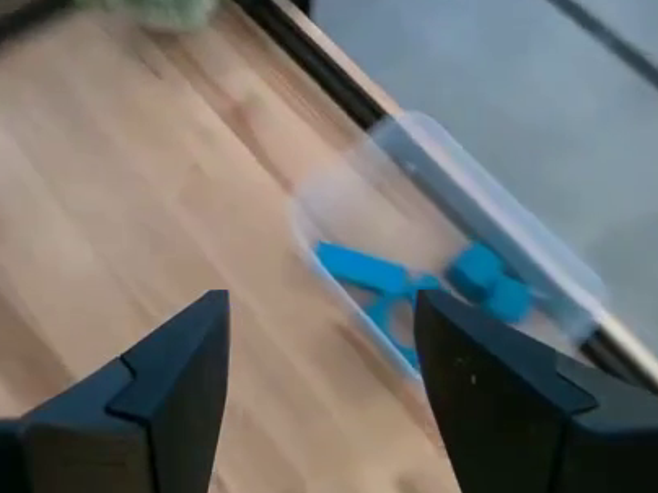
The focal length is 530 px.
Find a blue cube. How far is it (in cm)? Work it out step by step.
Pixel: (476, 267)
Edges: (458, 257), (492, 285)
Size in the image = sqrt((492 - 458)^2 + (285 - 257)^2) = 44 px
Physical size: about 3.4 cm
Depth = focal length * physical size / size in the image = 530 * 3.4 / 44 = 41.0 cm
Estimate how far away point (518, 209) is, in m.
0.398
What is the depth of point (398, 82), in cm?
167.1
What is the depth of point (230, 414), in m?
0.393
